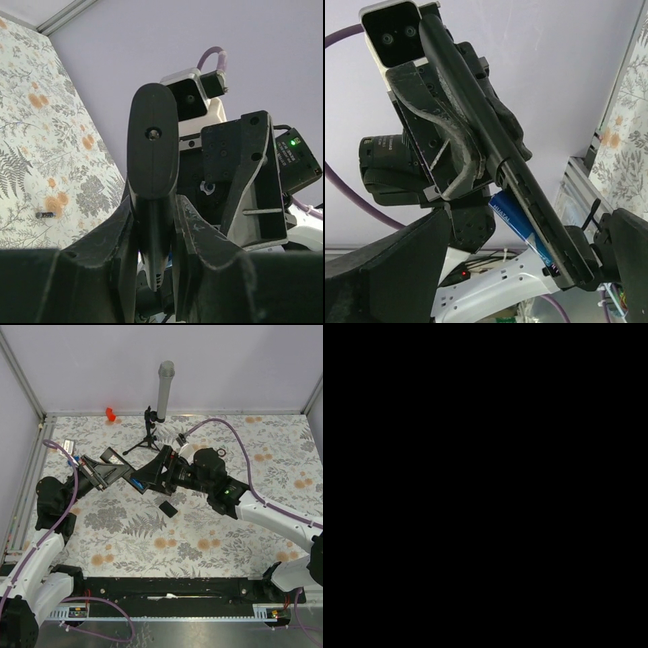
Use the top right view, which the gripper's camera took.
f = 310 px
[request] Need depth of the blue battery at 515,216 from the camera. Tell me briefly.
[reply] The blue battery at 515,216 sits about 5.7 inches away.
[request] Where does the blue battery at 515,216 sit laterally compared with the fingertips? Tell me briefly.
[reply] Approximately 0.3 inches to the left.
